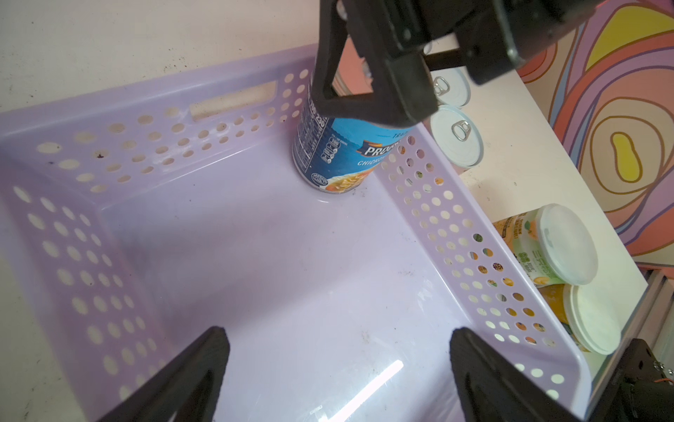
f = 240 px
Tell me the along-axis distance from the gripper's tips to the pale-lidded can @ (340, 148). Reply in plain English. Along the tool axis, the pale-lidded can @ (340, 148) sits beyond the tool tip by 11.3 centimeters.
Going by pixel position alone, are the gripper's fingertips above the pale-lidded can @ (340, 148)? No.
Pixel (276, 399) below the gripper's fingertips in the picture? Yes.
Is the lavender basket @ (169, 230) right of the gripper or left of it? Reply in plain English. From the hand's current position, the lavender basket @ (169, 230) is to the left.
